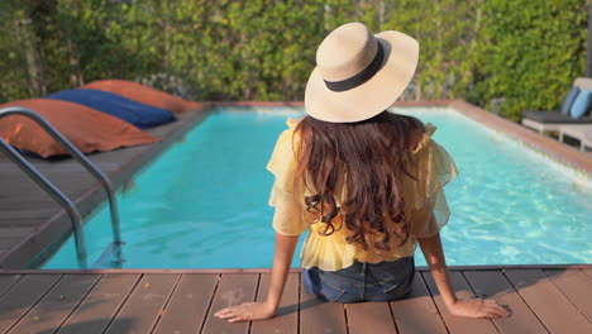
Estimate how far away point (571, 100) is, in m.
7.250
